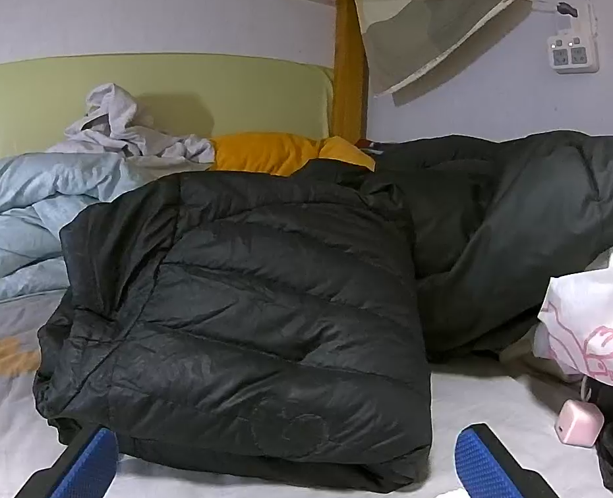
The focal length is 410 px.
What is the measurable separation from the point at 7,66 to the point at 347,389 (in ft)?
3.85

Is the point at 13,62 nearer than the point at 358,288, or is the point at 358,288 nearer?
the point at 358,288

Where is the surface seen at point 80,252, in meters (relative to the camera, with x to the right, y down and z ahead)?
(-0.153, -0.002, 0.245)

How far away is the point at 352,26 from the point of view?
1166 mm

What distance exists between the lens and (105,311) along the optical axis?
246mm

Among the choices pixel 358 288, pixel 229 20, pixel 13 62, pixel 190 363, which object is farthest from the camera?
pixel 229 20

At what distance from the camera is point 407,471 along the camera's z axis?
0.21m

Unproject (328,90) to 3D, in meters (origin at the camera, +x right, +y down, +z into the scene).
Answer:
(0.074, -0.511, 1.230)

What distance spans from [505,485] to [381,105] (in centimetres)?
121.3

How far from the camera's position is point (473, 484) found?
0.09 meters

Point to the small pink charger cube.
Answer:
(579, 425)

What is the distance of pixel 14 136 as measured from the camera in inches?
33.29

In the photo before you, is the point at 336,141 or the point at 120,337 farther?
the point at 336,141

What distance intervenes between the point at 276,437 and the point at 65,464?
0.15m

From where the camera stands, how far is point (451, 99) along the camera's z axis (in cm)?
90.7

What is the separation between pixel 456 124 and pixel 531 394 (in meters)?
0.73

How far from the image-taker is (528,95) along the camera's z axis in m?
0.70

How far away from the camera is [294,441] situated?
206mm
